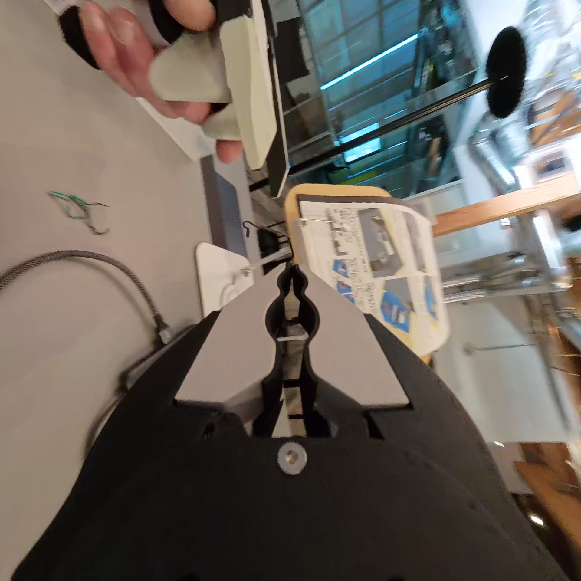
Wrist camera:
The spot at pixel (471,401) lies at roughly 3.78m from the camera.
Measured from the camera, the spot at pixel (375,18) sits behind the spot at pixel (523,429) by 0.98m.
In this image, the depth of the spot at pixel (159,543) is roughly 0.04m.
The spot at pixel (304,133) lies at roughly 4.98m from the camera.
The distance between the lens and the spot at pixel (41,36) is 0.25m.
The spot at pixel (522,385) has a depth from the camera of 3.56m.
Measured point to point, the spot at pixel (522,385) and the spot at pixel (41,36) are 5.20m apart.
